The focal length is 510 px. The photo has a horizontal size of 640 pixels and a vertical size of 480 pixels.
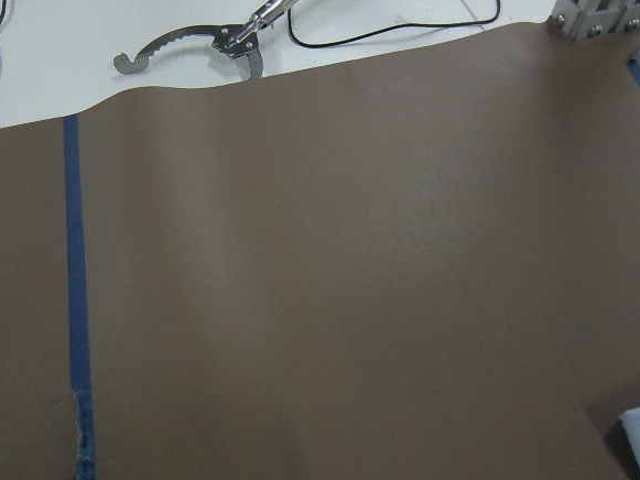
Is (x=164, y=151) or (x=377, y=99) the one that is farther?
(x=377, y=99)

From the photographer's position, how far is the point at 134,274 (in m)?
0.29

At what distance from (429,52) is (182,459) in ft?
1.06

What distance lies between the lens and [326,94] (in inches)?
14.36

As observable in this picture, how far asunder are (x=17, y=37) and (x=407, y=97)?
1.514ft

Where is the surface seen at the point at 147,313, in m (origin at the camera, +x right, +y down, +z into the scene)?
(-0.093, 0.039, 0.273)

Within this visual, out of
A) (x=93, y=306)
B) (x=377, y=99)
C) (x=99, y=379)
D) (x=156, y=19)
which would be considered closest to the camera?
(x=99, y=379)

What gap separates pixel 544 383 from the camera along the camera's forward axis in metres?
0.26

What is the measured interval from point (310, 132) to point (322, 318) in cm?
13.5

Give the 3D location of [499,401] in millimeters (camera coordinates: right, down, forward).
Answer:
(88, 79, 250)

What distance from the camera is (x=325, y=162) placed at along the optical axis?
0.33m

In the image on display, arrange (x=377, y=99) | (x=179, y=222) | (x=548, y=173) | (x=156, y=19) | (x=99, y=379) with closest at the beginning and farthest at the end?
(x=99, y=379), (x=179, y=222), (x=548, y=173), (x=377, y=99), (x=156, y=19)

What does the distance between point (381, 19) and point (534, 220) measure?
1.228 ft

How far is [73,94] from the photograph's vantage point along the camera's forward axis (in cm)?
51.5

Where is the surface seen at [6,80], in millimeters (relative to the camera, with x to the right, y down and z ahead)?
(-325, -165, 526)

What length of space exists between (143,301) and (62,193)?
0.10 m

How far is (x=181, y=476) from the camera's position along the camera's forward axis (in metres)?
0.23

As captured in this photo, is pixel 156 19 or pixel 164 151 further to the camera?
pixel 156 19

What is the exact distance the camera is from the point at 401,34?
1.887 feet

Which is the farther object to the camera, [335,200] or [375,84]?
[375,84]

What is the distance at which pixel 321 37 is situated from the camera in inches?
22.42

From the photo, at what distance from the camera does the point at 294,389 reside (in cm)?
25.2

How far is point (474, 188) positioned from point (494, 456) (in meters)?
0.16
